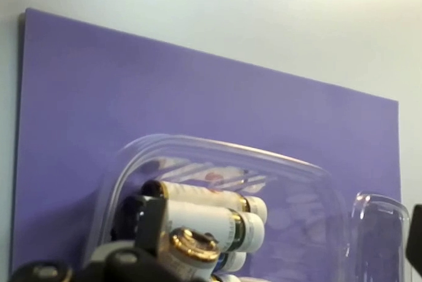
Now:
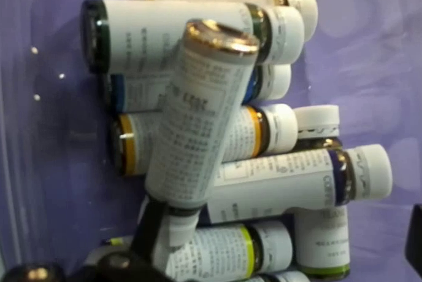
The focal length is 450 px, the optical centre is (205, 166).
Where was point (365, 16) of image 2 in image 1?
[296, 218]
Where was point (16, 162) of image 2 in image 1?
out of view
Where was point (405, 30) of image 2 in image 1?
[319, 231]
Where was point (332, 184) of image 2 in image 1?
out of view
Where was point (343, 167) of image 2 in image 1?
out of view
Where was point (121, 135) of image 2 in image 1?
out of view
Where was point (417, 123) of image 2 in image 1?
out of view
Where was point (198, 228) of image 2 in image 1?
out of view
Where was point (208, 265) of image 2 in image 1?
out of view
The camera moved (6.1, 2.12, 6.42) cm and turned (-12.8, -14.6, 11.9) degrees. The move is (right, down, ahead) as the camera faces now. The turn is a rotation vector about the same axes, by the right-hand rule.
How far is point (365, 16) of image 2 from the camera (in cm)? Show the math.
Match in image 1: (296, 218)
Lens distortion: small
With the camera's turn undone = (296, 218) rotated by (12.8, 14.6, -11.9) degrees = (424, 83)
Parallax in y = 83 − 16 = 67 px
Pixels from centre = 83 − 166 = -83 px
Depth = (focal length × move down − pixels from centre × move ahead) ÷ parallax = (450 × 2.12 − (-83) × 6.42) ÷ 67 = (954 − (-532.86)) ÷ 67 = 1486.86 ÷ 67 = 22.2 cm
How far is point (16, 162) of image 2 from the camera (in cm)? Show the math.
Match in image 1: out of view, so can't triangulate
Depth by eye ≈ 17.2 cm
